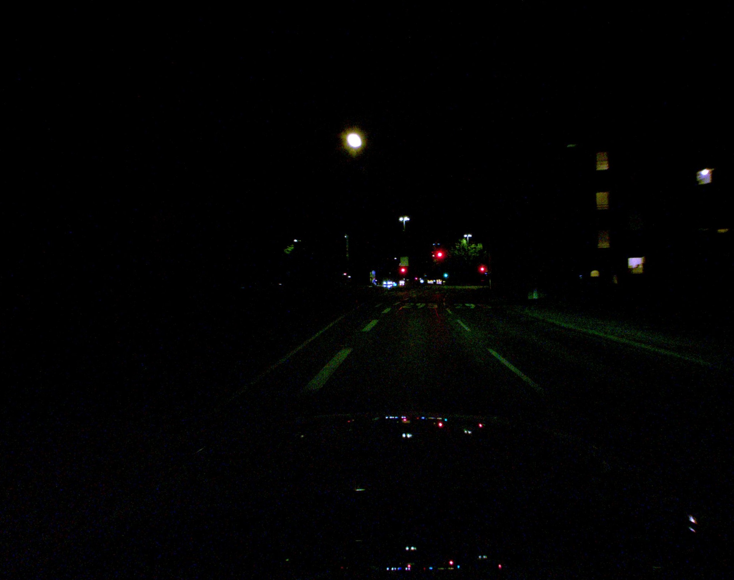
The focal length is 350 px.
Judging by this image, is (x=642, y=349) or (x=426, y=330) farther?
(x=426, y=330)

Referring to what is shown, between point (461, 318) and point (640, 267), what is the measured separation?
18376mm

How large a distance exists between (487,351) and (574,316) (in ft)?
24.2

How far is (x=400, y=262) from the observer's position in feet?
208

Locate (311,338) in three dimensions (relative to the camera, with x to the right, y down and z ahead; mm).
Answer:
(-1468, 1278, 9408)

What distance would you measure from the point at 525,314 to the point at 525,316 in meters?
0.57

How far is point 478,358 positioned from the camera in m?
6.70

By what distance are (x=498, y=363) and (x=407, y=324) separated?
5953 mm

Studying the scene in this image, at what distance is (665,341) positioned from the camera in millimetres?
7217

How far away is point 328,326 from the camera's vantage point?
465 inches

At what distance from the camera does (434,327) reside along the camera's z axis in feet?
37.0

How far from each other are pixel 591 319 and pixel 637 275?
16.3m

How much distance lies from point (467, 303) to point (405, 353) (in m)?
17.9

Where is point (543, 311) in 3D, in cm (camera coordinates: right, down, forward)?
(781, 95, 1488)

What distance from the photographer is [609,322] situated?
10.6 m

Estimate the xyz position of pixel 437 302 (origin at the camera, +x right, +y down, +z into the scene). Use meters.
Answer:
(5.20, 0.88, 25.15)

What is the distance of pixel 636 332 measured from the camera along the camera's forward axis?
843cm

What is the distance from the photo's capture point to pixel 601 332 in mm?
8793

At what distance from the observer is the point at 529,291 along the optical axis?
2482 cm
